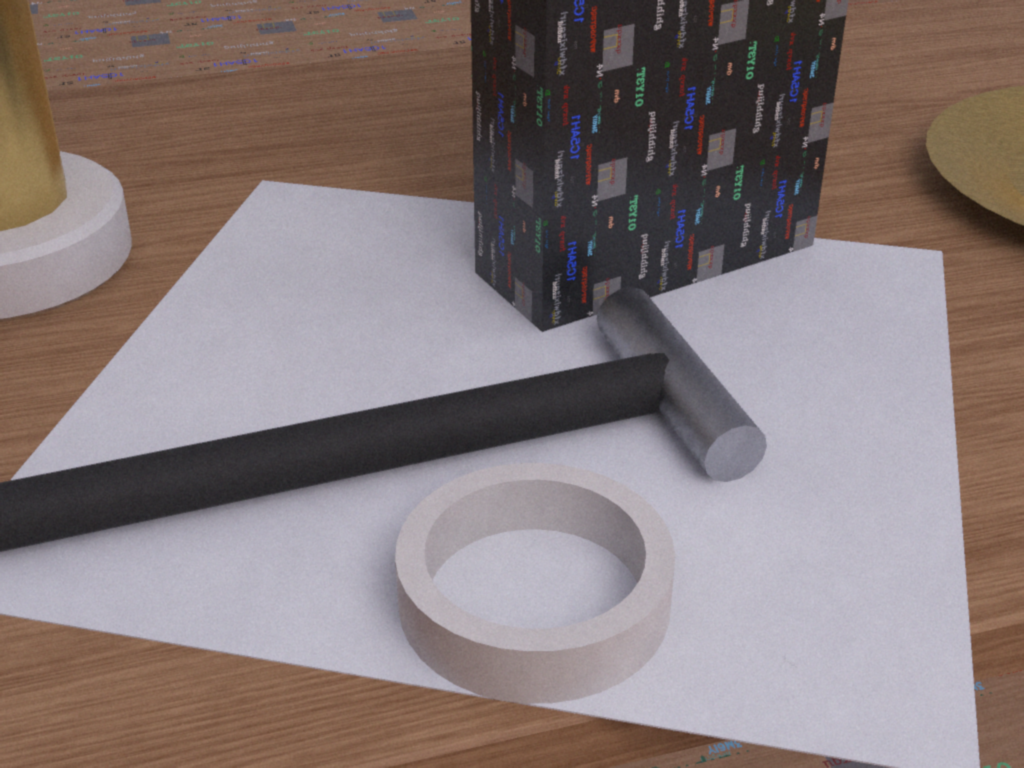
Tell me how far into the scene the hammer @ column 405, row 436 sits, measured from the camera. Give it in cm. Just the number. 52.5
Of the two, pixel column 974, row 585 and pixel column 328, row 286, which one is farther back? pixel column 328, row 286
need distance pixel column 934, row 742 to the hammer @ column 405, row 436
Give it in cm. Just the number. 22.0
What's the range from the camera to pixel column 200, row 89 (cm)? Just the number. 85.9
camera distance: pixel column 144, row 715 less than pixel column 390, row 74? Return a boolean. True
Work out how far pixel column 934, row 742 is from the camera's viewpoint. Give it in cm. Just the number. 42.6
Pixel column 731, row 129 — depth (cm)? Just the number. 61.9
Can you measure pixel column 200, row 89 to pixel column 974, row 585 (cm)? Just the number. 58.1
